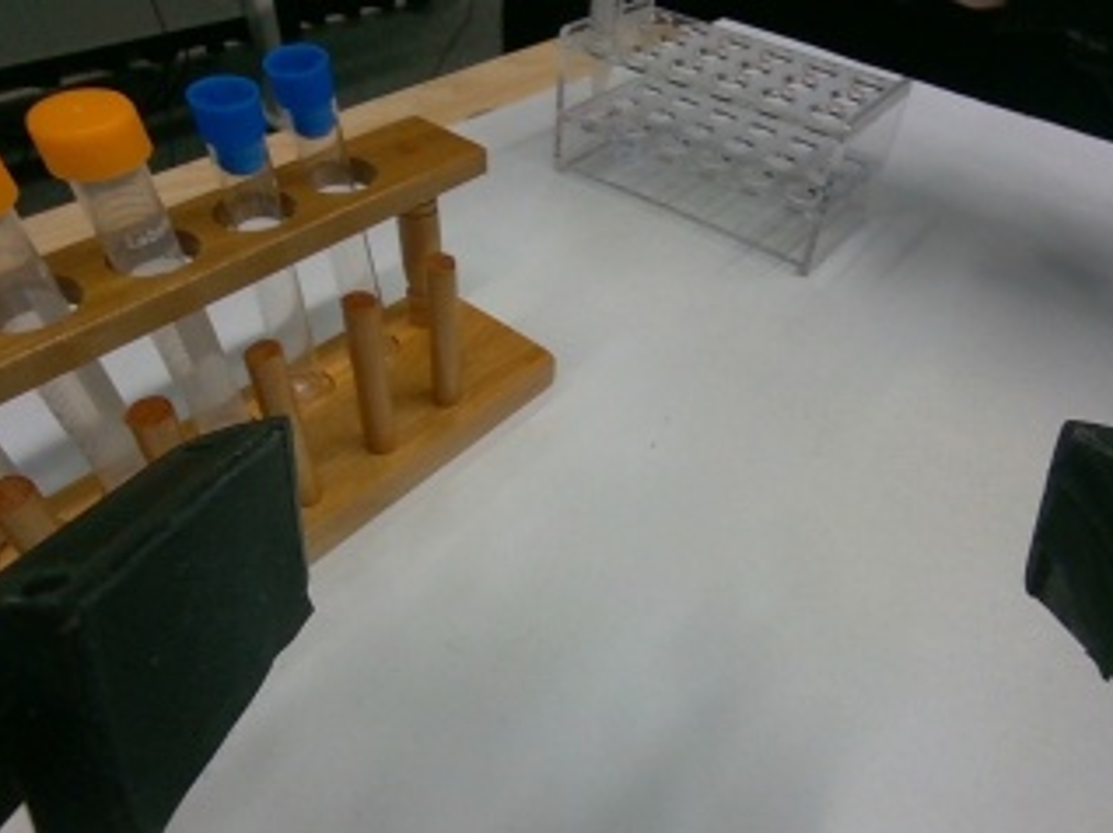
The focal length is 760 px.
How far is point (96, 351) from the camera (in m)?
0.178
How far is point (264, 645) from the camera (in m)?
0.079
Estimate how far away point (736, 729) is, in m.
0.206
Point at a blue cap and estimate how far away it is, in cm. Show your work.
Location: (222, 96)
Edge pixels: (202, 132), (263, 116)
Span in pixels = √((263 − 202)² + (132 − 116)²) = 63 px
Physical span ≈ 1.5 cm
Depth = focal length × physical span / span in pixels = 760 × 1.5 / 63 = 18.1 cm
